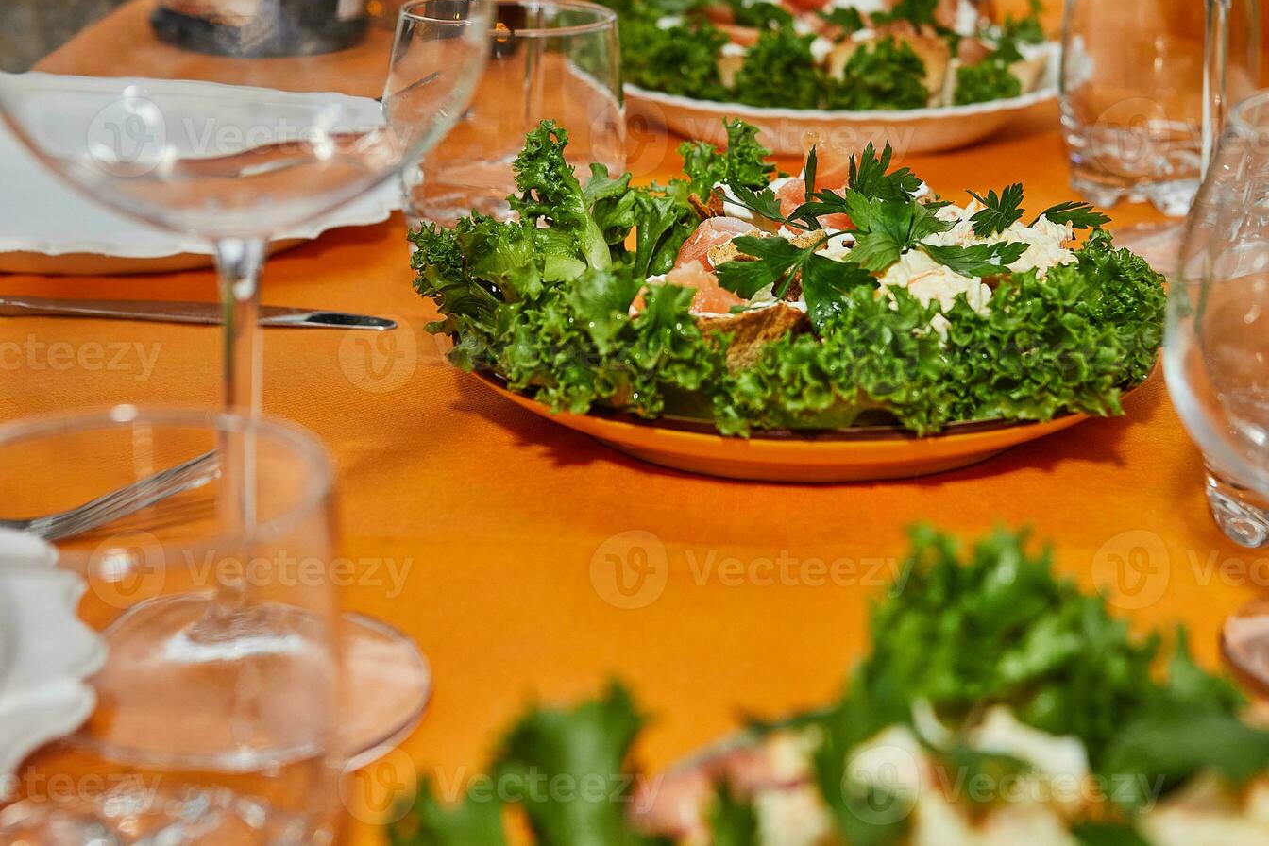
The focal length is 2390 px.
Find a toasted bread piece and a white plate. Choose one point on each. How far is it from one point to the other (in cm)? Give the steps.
Toasted bread piece: at (752, 330), depth ≈ 96.1 cm
White plate: at (839, 122), depth ≈ 138.9 cm
Difference in the image plane ≈ 13.8 cm
Depth difference = 138.9 − 96.1 = 42.8 cm
Distance = √(difference in the image plane² + depth difference²) = √(13.8² + 42.8²) = 45.0 cm
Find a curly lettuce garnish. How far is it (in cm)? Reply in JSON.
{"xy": [799, 373], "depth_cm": 92.5}
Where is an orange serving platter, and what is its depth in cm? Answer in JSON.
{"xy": [794, 445], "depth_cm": 94.1}
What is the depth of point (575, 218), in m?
1.04
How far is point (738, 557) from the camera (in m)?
0.92
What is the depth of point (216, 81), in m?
0.84
